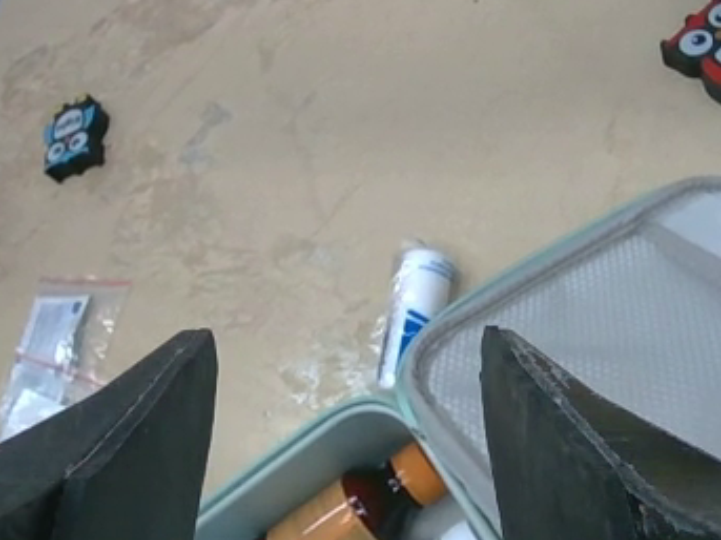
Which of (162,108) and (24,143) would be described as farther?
(24,143)

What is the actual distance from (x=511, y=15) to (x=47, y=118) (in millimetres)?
419

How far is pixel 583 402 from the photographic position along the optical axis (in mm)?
106

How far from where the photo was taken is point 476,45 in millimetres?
553

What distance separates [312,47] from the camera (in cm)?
61.9

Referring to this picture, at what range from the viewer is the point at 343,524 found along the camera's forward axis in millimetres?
397

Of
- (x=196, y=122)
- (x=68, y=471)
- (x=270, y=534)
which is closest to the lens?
(x=68, y=471)

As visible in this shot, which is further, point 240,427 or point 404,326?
point 240,427

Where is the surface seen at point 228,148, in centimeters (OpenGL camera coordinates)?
(-9.9, 9.1, -61.2)

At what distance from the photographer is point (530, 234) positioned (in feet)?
1.562

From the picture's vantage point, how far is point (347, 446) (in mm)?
403

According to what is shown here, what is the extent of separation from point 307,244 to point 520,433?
1.418 ft

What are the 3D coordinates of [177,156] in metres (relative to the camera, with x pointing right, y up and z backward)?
(-0.140, 0.087, -0.630)

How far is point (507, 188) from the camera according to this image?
1.629ft

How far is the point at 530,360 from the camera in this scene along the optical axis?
124mm

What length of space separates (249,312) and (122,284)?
0.117 m

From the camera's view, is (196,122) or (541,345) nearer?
(541,345)

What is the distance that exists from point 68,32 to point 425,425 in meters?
0.591

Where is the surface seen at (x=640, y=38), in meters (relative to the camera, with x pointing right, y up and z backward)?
(0.170, 0.141, -0.501)

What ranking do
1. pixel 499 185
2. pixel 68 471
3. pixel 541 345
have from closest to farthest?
pixel 68 471
pixel 541 345
pixel 499 185

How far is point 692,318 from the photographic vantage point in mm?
372

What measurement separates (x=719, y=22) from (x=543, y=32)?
0.366ft

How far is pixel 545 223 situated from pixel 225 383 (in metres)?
0.219
